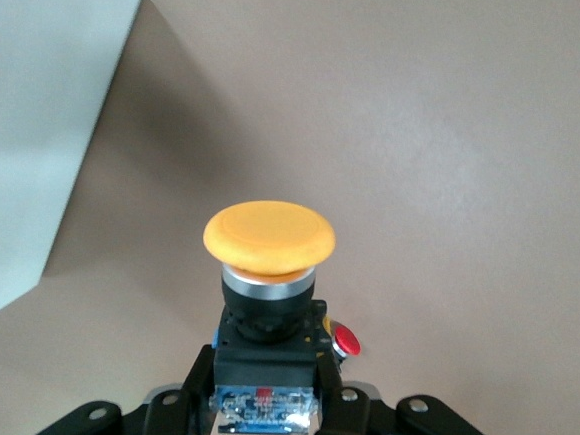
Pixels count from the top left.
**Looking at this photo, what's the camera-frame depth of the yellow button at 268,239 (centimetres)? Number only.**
11.0

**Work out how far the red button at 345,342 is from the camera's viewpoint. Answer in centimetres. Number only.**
43.7

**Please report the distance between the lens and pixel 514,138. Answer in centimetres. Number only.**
39.4

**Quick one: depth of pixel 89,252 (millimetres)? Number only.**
452

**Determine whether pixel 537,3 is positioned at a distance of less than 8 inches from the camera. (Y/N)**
N

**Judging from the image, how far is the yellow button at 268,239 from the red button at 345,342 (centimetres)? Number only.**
36.0

